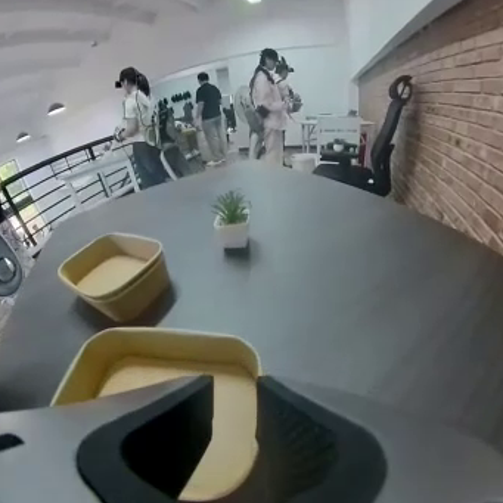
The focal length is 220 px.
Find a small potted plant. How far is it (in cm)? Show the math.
Position in the image: (233, 208)
Edge pixels: (231, 191), (231, 248)
Apparent size = 248 − 191 = 57 px
Actual size ≈ 9.1 cm
Depth = focal length × actual size / apparent size = 220 × 9.1 / 57 = 35.1 cm
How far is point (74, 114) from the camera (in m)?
4.073
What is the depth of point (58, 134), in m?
4.147
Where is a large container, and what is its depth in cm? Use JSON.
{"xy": [118, 275], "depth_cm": 32.4}
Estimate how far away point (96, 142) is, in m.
2.826
